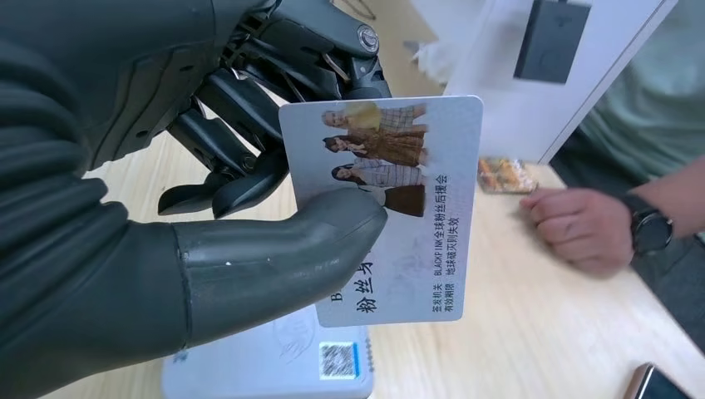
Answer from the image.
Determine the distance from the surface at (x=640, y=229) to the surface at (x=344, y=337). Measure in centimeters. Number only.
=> 35.4
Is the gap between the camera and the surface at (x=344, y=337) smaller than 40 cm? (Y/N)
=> Y
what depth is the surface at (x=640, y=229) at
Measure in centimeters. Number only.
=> 38.5
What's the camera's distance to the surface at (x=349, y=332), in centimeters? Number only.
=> 24.3
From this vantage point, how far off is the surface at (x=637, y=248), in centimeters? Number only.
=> 39.2
